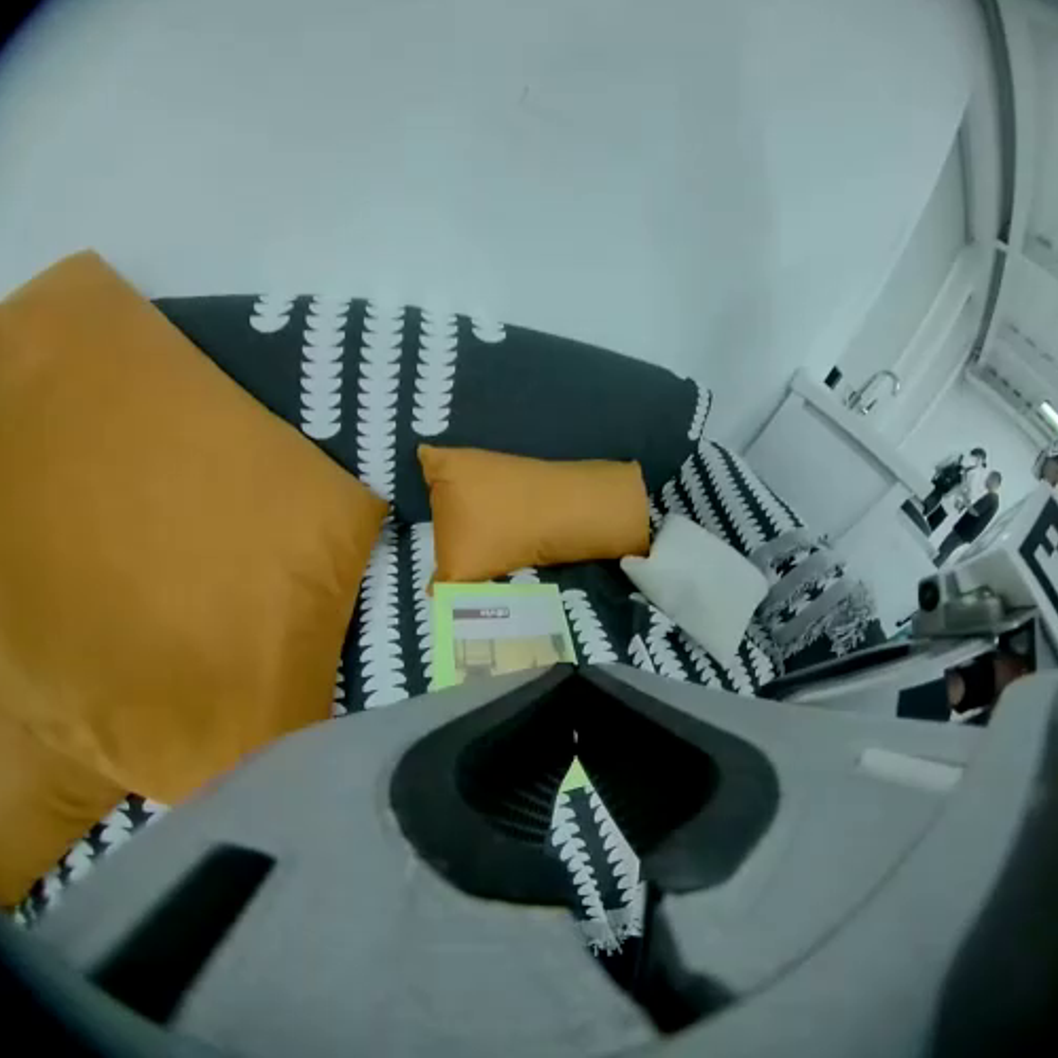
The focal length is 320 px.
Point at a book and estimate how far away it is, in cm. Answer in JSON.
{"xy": [500, 631], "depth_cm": 35.7}
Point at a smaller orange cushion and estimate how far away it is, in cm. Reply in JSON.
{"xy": [532, 508], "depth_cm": 40.6}
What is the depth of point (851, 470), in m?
0.719
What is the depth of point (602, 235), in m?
0.374
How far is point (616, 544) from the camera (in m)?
0.489
